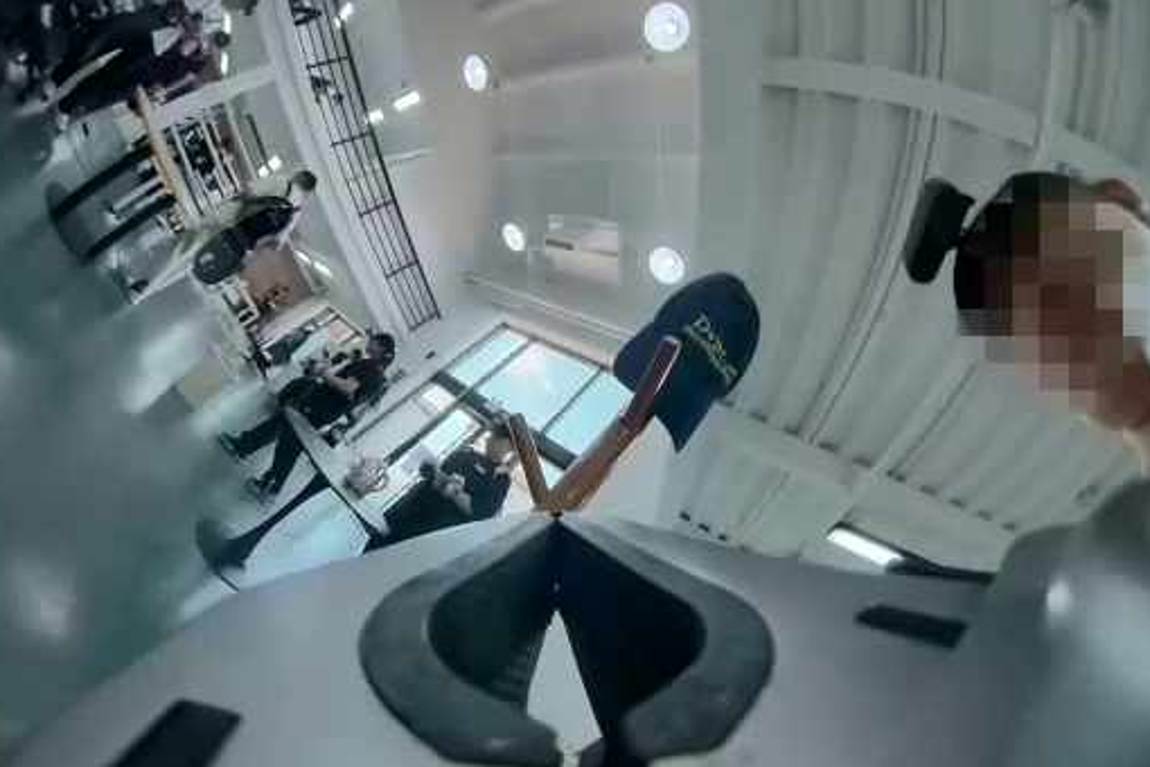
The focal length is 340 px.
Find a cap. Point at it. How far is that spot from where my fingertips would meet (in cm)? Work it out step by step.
Where the fingertips would meet: pixel (576, 503), depth: about 11.0 cm
Cap: pixel (709, 314), depth: about 38.3 cm
Ahead = object depth - fingertip depth = 38.3 - 11.0 = 27.3 cm
Right of the fingertips: about 17.6 cm
Down from the fingertips: about -9.1 cm
Distance = sqrt(ahead^2 + right^2 + down^2) = sqrt(27.3^2 + 17.6^2 + (-9.1)^2) = 33.7 cm
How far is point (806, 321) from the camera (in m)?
1.541
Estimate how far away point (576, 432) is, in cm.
519.1
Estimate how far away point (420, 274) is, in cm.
649.8
